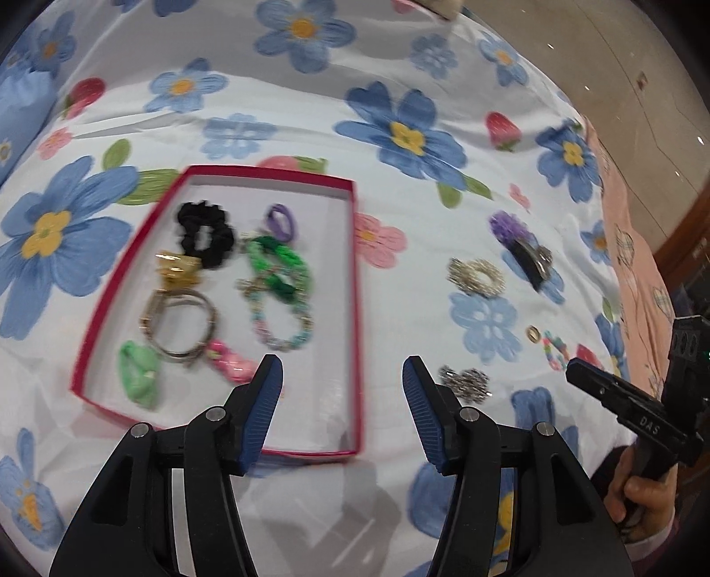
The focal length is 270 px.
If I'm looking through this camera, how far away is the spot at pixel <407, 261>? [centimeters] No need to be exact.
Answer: Roughly 29 centimeters.
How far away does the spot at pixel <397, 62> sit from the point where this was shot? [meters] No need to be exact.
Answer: Roughly 0.39 meters.
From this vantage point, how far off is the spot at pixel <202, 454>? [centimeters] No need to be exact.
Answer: Roughly 6 centimeters.
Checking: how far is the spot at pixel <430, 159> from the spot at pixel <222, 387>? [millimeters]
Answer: Roughly 496 millimeters.
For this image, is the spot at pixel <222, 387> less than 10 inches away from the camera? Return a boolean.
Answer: True
